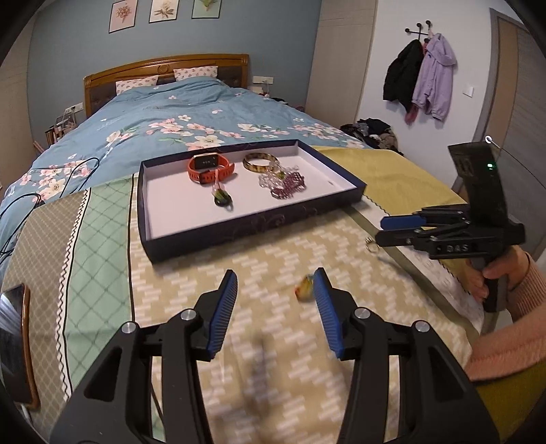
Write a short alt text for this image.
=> A tray of watches and jewellery lies on a patterned cloth near a bed, with black grippers in view.
Estimate how far from the lens the spot at (115,124) is.
=> 0.693 meters.
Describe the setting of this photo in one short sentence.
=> It is a bedroom with a made bed and a patterned cloth in the foreground.
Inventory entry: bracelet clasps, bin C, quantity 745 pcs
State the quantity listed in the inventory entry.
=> 745 pcs
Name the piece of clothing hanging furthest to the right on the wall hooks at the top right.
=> A light purple jacket
